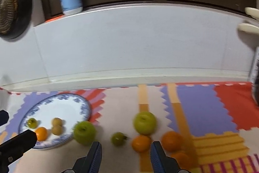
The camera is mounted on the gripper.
How much is the width of the green apple @ (x=84, y=132)?
A. 4.8 centimetres
B. 7.5 centimetres
A. 4.8 centimetres
Estimate the true distance between the blue-and-white plate @ (x=66, y=105) and the colourful patterned mat @ (x=232, y=156).
A. 22.3 centimetres
B. 89.0 centimetres
C. 44.5 centimetres
D. 177.9 centimetres
C. 44.5 centimetres
Is the green apple @ (x=84, y=132) or the blue-and-white plate @ (x=66, y=105) the nearer one?
A. the green apple
B. the blue-and-white plate
A. the green apple
